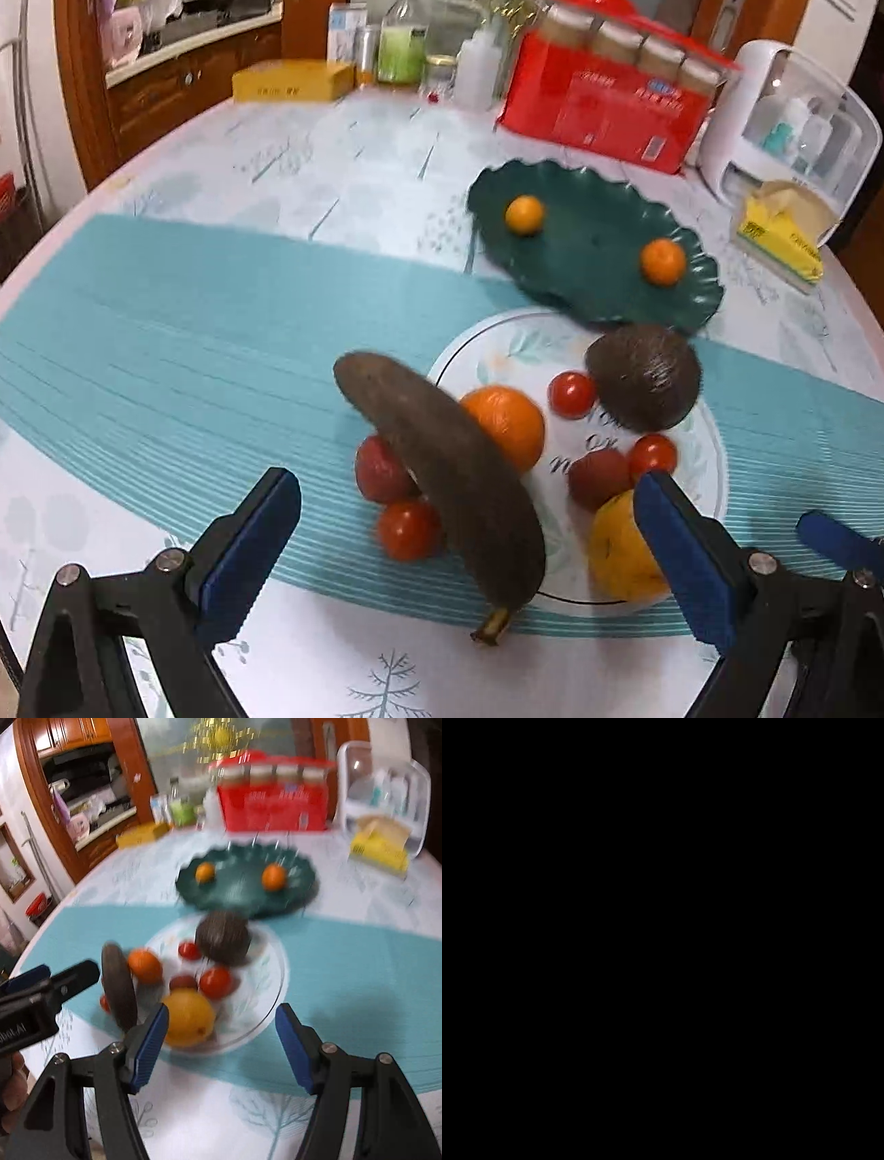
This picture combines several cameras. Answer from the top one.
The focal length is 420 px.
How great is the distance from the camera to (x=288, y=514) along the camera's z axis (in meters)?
0.10

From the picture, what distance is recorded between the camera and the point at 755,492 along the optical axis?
0.21m

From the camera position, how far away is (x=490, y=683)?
141 millimetres

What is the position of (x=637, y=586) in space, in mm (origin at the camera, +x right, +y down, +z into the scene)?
(81, 97, 143)

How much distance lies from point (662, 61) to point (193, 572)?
0.62 meters

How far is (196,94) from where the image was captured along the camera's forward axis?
1149 millimetres

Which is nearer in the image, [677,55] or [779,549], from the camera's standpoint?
[779,549]

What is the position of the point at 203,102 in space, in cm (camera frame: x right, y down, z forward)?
(-94.5, -99.3, 121.4)

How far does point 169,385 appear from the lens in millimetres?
211

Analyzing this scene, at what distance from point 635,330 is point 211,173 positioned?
423 millimetres

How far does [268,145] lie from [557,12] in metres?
0.37

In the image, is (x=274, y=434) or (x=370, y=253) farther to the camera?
(x=370, y=253)

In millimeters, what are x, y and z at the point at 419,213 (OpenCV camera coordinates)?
(-20, -124, 344)

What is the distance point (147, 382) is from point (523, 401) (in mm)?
218

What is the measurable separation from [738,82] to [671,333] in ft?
1.70

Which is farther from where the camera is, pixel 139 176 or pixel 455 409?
pixel 139 176

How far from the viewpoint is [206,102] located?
1225 millimetres

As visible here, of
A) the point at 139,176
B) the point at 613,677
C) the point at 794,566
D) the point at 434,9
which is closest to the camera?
the point at 613,677

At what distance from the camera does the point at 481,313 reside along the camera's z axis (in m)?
0.28

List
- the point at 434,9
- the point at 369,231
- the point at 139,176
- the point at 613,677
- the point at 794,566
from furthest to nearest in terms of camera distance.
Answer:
the point at 434,9 → the point at 139,176 → the point at 369,231 → the point at 794,566 → the point at 613,677

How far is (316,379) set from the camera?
0.750 ft

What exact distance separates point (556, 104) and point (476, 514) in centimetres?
50.5

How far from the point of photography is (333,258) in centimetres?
29.4
